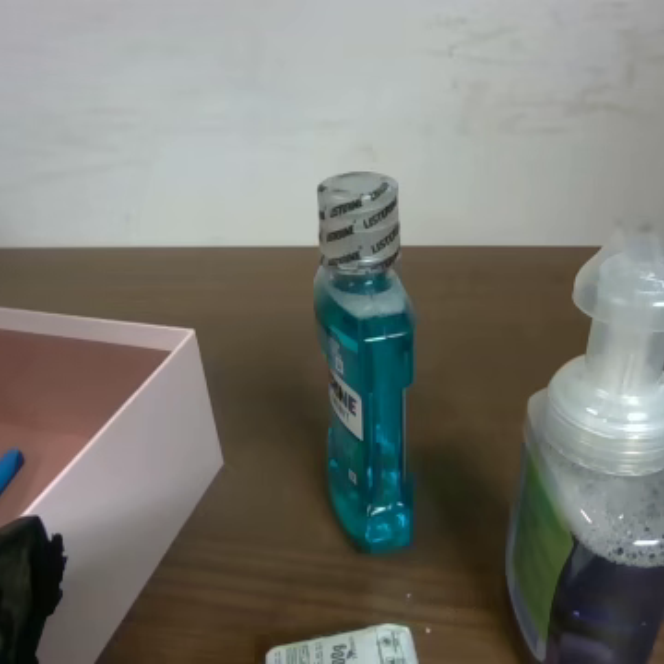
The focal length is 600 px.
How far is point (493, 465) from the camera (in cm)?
34.1
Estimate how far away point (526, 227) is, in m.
0.60
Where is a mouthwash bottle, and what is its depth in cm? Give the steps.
Position in the image: (362, 297)
Opposite edges: (328, 365), (411, 358)
Span in the image = √((411 − 328)² + (365 − 358)²) = 83 px
Real span ≈ 3.5 cm
Distance from the camera = focal length × real span / span in the image = 600 × 3.5 / 83 = 25.3 cm
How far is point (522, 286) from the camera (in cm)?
53.3
